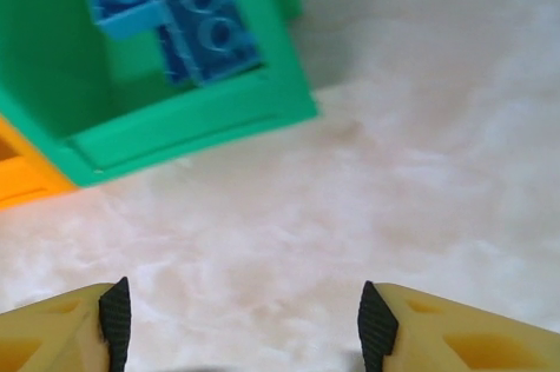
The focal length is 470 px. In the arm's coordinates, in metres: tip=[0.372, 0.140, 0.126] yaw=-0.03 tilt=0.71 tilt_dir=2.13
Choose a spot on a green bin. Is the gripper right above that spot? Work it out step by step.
Green bin: at (133, 133)
Going straight down, the gripper lands at: (358, 244)
Offset right in the picture ≈ -0.081 m
Offset up in the picture ≈ 0.048 m
Picture right, in the arm's axes = (cos(yaw), sin(yaw)) = (cos(-0.03), sin(-0.03)) = (1.000, -0.030)
Picture up, in the arm's axes = (-sin(yaw), cos(yaw)) = (0.030, 1.000)
Move = offset right * picture right + offset up * picture up = -0.081 * (1.000, -0.030) + 0.048 * (0.030, 1.000) = (-0.080, 0.050) m
Goal = tip + move = (0.372, 0.140) + (-0.080, 0.050) = (0.292, 0.190) m
Distance to move = sqrt((-0.080)^2 + 0.050^2) = 0.094 m
Lined up (within 0.02 m)? 0.094 >= 0.02, so no
